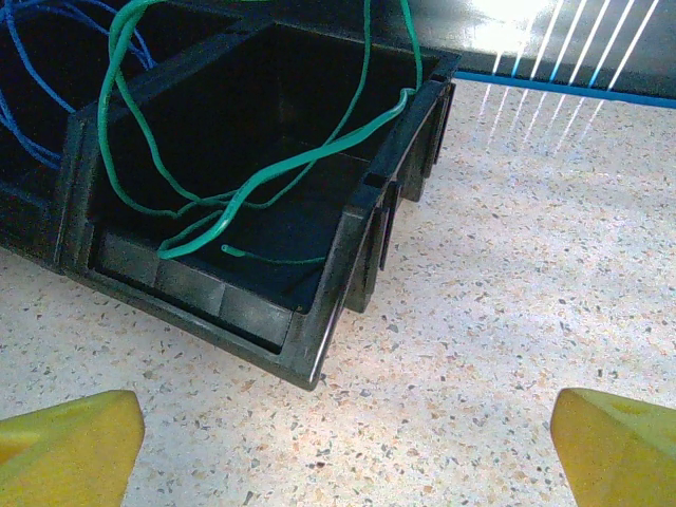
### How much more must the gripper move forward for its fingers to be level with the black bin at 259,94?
7.9 inches

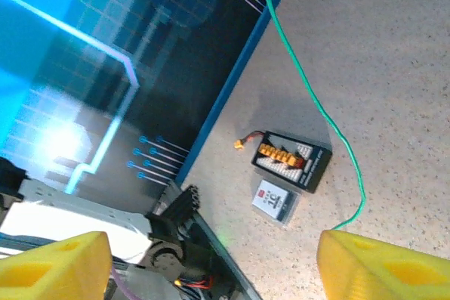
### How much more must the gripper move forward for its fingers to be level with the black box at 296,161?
12.7 inches

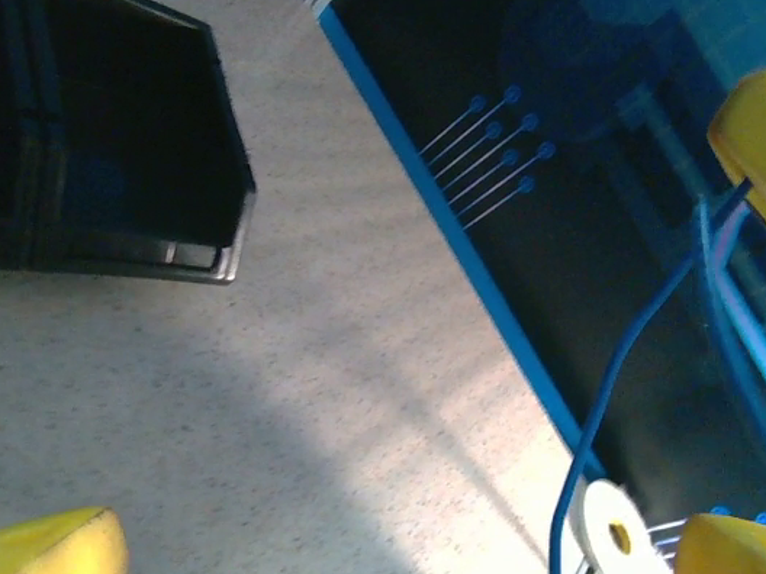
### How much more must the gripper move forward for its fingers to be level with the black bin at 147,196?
12.7 inches

